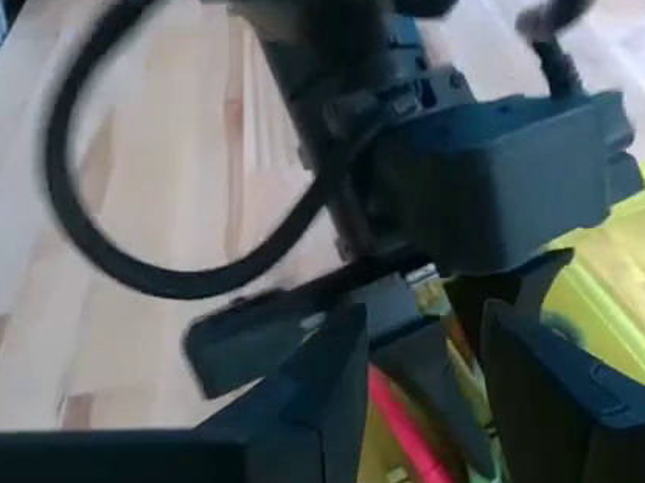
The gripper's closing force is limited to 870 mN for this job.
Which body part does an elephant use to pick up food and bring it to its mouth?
An elephant uses its trunk to pick up food.
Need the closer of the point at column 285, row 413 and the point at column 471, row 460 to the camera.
point at column 285, row 413
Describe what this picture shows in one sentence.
A dark robot arm with a cable looping from it reaches its gripper into a yellow container holding colourful items, including a pink-red stick-like one, on a light wooden surface.
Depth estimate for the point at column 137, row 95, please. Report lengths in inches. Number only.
16.6
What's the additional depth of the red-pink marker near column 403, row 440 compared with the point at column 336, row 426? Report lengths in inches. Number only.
6.1
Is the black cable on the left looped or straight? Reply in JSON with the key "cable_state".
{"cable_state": "looped"}
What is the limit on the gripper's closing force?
The closing force is limited to 870 mN.
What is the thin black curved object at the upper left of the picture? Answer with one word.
Cable
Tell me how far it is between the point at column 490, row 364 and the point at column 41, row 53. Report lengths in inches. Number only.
20.3
